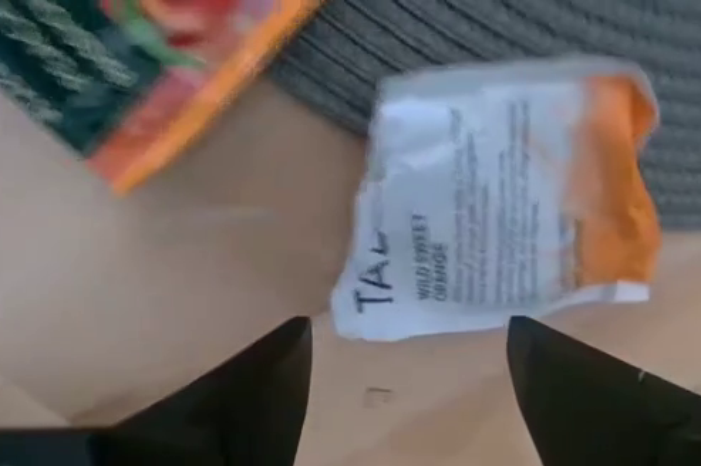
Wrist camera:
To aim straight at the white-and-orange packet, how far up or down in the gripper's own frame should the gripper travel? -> Shift 34mm up to line up.
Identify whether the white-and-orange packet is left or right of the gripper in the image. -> Easy: right.
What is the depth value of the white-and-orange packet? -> Roughly 103mm from the viewpoint.
